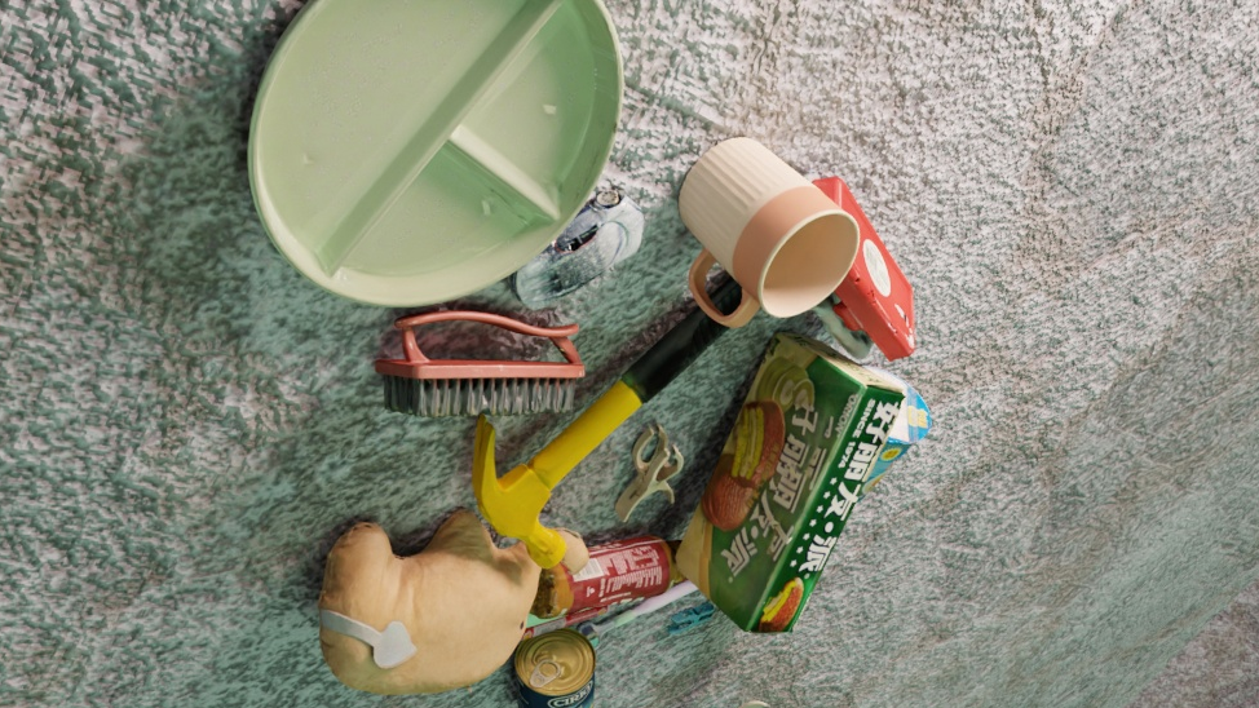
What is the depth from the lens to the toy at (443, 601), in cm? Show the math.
Edges: (318, 601), (534, 601)
True size across the view ≈ 16.9 cm
Size in pixels = 534 - 318 = 216 px
Focal length ≈ 1190 px
Depth = focal length × true size / size in pixels = 1190 × 16.9 / 216 = 93.1 cm
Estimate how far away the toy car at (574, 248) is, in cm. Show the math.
Edges: (526, 308), (634, 202)
True size across the view ≈ 10.1 cm
Size in pixels = √((634 - 526)² + (308 - 202)²) = 151 px
Depth = focal length × true size / size in pixels = 1190 × 10.1 / 151 = 79.6 cm
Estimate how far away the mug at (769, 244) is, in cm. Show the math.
Edges: (740, 137), (740, 326)
True size across the view ≈ 13.2 cm
Size in pixels = 326 - 137 = 189 px
Depth = focal length × true size / size in pixels = 1190 × 13.2 / 189 = 83.1 cm
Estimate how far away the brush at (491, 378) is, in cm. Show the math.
Edges: (374, 365), (584, 365)
True size across the view ≈ 14.1 cm
Size in pixels = 584 - 374 = 210 px
Depth = focal length × true size / size in pixels = 1190 × 14.1 / 210 = 79.9 cm
